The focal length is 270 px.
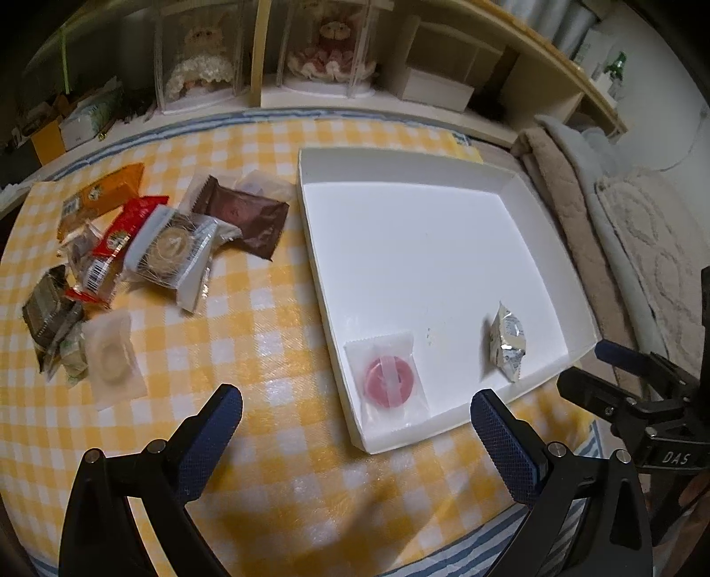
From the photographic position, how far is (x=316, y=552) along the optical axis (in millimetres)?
158

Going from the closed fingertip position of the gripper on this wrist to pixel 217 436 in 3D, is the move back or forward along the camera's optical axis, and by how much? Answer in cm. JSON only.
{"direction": "back", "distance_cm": 4.3}

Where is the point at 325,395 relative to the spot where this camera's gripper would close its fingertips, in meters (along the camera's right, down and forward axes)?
(-0.024, 0.031, 0.085)

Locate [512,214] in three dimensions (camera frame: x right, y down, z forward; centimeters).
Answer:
(22.9, -14.3, 35.5)

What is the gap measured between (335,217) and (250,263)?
9.9cm

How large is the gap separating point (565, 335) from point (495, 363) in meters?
0.152

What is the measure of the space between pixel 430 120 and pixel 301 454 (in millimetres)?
533

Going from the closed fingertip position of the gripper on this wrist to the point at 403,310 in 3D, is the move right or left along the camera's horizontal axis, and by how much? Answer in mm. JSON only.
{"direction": "right", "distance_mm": 43}

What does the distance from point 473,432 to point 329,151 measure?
30.3 centimetres

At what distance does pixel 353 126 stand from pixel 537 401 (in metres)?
0.416

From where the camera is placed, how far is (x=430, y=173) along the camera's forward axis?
1.029 feet

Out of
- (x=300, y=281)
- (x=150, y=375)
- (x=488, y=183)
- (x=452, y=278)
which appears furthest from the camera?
(x=488, y=183)

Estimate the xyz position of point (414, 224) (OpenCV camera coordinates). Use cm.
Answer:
(6.4, -9.7, 30.1)

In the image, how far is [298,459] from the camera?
19.1 cm

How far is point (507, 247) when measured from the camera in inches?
13.00

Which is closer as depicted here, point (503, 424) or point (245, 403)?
point (503, 424)

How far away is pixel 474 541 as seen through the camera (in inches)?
6.94

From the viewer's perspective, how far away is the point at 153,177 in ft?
0.794

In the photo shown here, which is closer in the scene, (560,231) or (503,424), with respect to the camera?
(503,424)

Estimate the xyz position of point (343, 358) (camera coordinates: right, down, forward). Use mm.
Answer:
(-10, 38, 228)

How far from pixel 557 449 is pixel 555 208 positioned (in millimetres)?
558

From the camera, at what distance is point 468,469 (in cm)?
21.0

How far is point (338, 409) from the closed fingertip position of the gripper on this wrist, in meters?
0.094

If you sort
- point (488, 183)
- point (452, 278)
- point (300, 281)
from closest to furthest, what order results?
point (300, 281) → point (452, 278) → point (488, 183)

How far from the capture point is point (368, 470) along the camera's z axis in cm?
19.8

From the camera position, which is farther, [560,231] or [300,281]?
[560,231]

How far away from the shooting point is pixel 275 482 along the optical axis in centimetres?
17.9
